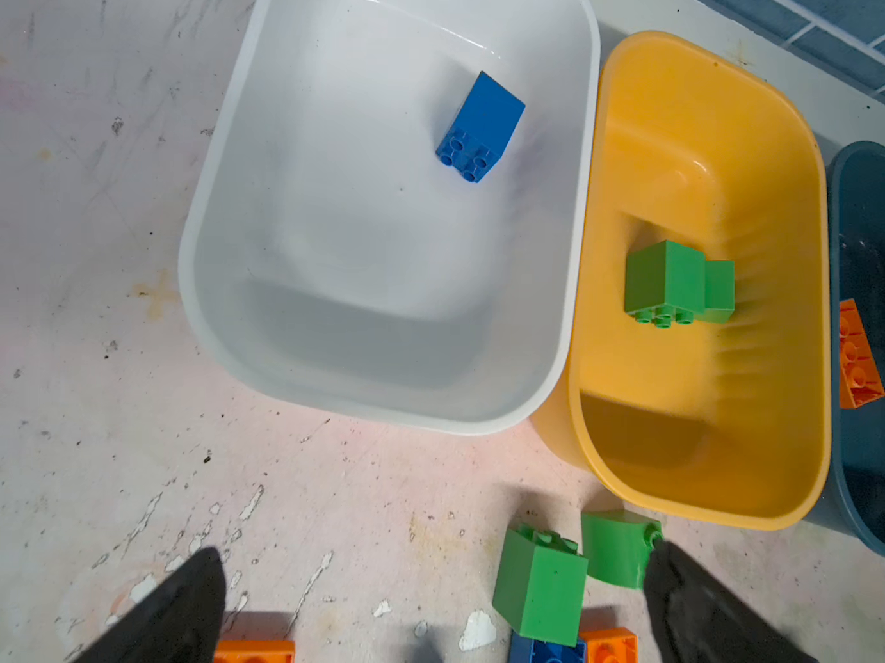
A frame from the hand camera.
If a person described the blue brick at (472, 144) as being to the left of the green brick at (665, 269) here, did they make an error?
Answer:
no
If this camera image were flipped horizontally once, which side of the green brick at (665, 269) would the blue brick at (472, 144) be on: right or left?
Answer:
right
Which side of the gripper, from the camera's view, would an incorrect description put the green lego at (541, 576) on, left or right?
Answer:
left
